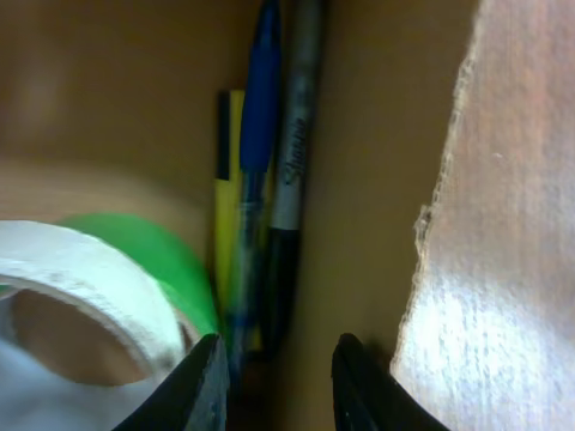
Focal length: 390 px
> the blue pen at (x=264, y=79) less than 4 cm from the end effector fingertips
No
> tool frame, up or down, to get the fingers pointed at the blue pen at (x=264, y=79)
Up
